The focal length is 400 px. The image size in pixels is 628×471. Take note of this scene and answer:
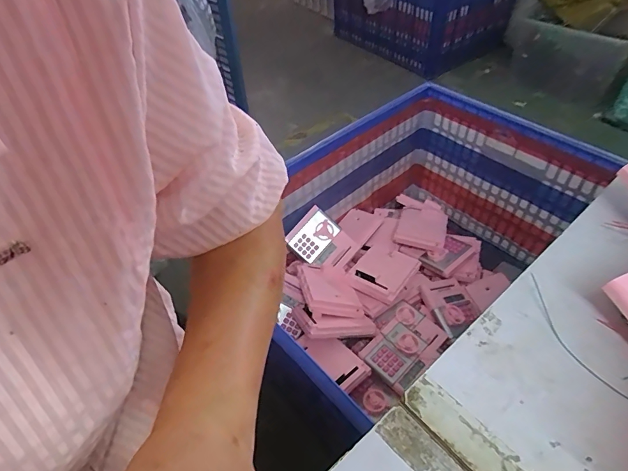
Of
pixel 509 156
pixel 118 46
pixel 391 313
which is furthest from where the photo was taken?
pixel 509 156

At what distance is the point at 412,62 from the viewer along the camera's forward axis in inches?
79.28

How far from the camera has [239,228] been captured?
0.313 m

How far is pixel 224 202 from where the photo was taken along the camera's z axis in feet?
1.011

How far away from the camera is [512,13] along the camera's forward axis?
73.44 inches

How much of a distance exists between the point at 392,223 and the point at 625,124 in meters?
1.181

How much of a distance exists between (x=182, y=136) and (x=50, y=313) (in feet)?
0.383

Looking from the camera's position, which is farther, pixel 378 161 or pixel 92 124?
pixel 378 161

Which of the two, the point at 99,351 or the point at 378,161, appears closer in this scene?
the point at 99,351

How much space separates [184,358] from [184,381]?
0.016 m

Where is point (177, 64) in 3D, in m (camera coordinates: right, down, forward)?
(-0.078, -0.097, 0.228)

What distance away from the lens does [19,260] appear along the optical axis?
189 mm

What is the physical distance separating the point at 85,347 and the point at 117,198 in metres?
0.080

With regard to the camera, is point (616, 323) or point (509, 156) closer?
point (616, 323)

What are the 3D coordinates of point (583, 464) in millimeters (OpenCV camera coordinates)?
(176, 150, 264)

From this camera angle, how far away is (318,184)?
3.381 feet

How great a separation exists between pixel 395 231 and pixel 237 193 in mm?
854

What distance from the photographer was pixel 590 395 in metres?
0.296

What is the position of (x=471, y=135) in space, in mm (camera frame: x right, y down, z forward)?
(428, -272, 1096)

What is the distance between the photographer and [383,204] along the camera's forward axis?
127.9cm

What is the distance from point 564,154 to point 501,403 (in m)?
0.841

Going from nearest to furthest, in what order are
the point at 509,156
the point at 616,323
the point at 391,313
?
the point at 616,323
the point at 391,313
the point at 509,156

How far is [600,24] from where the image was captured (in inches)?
66.87
